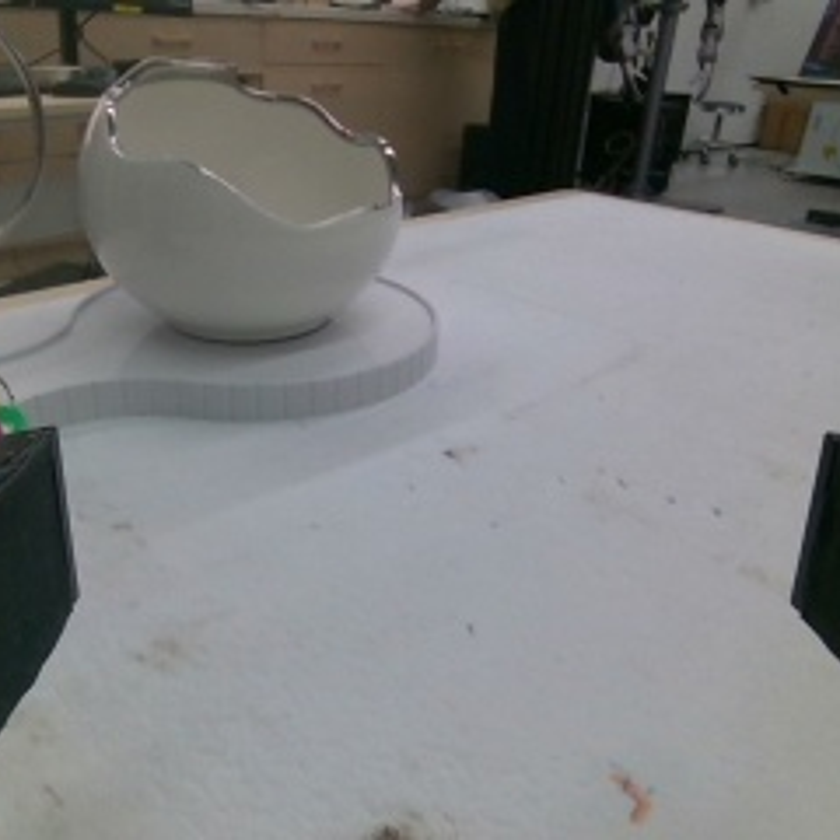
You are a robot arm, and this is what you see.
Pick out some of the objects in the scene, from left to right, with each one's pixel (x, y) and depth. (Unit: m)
- white round stand: [117, 358], 0.302 m
- white ceramic bowl: [225, 208], 0.268 m
- wooden drawer cabinet: [418, 89], 3.138 m
- black curtain: [544, 54], 2.694 m
- cardboard box: [782, 120], 4.365 m

